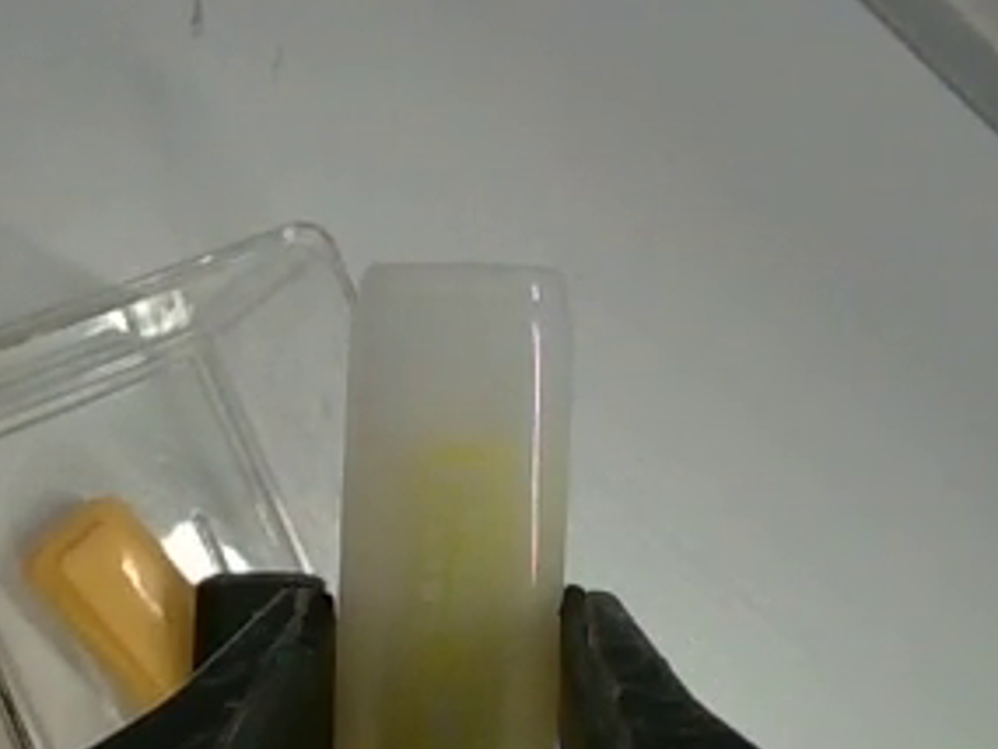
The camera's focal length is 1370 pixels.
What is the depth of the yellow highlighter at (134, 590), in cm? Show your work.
True span ~ 2.1 cm
Edges: (78, 635), (169, 563)
Apparent span = sqrt((169 - 78)**2 + (635 - 563)**2) = 116 px
Depth = focal length * true span / apparent span = 1370 * 2.1 / 116 = 24.8 cm
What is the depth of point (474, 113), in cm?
32.3
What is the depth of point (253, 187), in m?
0.30
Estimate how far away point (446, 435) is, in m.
0.14
